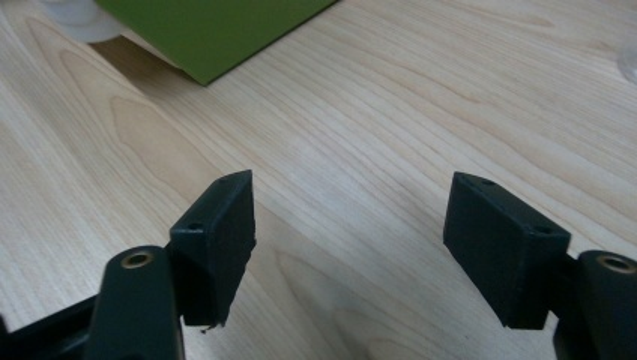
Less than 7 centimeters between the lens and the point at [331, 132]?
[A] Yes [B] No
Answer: B
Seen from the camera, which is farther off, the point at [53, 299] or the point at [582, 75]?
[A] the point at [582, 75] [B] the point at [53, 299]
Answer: A
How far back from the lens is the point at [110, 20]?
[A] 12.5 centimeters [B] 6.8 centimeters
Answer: A
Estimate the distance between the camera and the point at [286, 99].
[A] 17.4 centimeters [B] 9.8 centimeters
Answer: A
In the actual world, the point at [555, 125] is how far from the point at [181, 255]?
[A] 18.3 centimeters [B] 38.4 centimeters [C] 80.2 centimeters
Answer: A
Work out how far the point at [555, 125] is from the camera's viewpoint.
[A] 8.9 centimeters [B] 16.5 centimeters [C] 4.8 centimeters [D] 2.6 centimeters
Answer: B
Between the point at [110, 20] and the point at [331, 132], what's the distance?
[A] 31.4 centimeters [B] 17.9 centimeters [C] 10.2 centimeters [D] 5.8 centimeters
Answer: C
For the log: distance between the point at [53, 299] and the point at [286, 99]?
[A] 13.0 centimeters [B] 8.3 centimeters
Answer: A
